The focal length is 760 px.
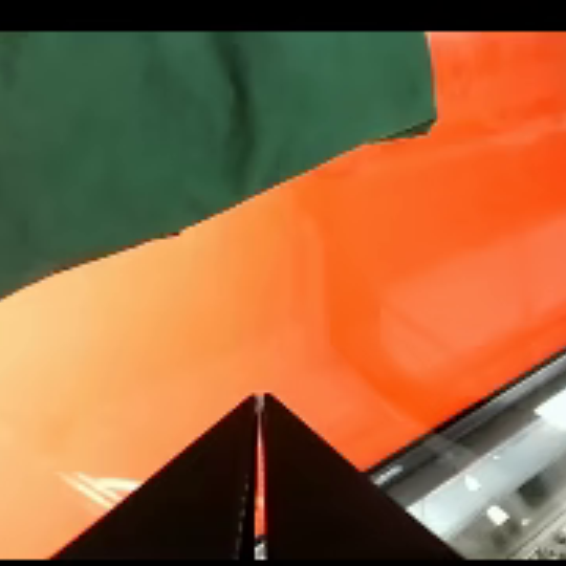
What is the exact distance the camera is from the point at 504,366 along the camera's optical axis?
1.965 feet

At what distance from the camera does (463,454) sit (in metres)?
0.566

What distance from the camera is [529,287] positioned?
2.001 feet

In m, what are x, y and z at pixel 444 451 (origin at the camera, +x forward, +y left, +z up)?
(0.561, -0.120, -0.125)

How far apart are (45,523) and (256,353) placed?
15.1cm

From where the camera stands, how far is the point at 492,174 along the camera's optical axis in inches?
22.51

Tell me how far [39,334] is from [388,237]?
0.799ft

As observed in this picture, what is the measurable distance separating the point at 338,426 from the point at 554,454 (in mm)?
230

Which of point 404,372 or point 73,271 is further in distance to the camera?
point 404,372

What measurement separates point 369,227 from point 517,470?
0.240m

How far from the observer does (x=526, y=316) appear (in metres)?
0.611

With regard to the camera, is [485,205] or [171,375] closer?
[171,375]

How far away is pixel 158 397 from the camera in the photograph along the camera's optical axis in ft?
1.349

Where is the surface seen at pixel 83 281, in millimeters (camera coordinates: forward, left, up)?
(381, 102, 1)

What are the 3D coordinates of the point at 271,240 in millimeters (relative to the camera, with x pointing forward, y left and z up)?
(451, 7, 25)

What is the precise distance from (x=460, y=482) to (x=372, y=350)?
12.8 centimetres

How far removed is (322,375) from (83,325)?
0.166 metres

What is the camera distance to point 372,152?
498mm

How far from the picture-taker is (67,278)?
0.377 metres

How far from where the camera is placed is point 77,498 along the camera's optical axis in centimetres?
38.6

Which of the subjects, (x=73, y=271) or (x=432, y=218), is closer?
(x=73, y=271)
